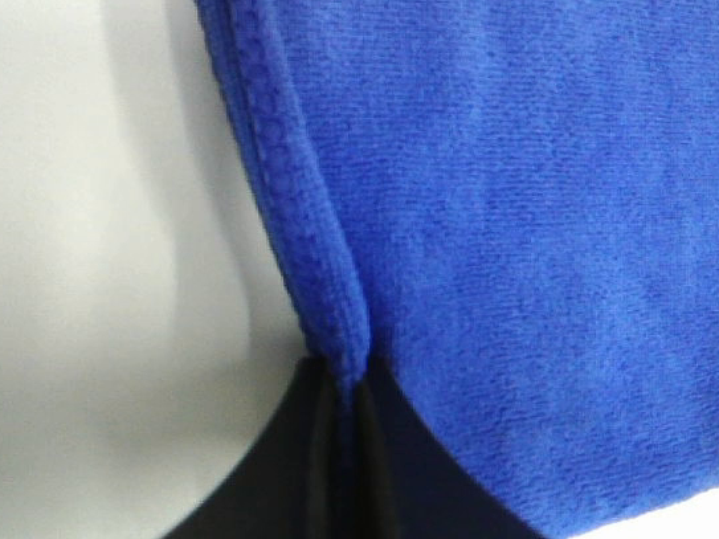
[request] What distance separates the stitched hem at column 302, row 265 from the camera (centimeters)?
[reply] I'd say 11.3 cm.
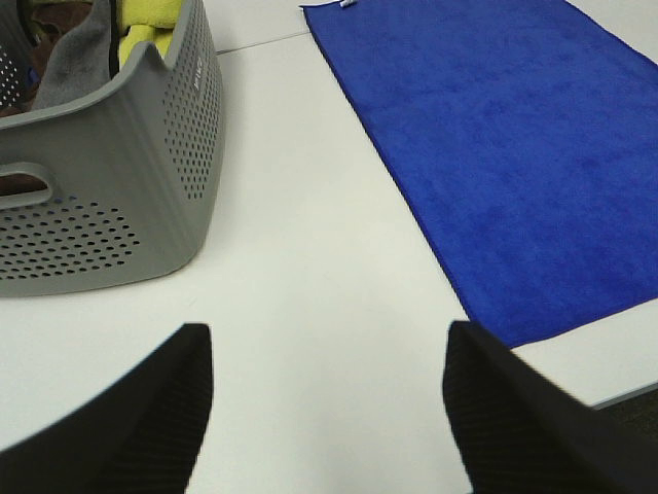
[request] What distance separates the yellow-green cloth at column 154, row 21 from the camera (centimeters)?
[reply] I'd say 50.0 cm.
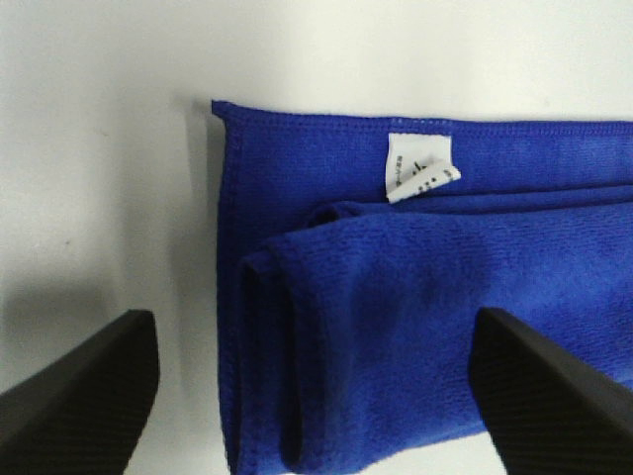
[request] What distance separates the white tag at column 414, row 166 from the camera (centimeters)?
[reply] I'd say 17.3 cm.
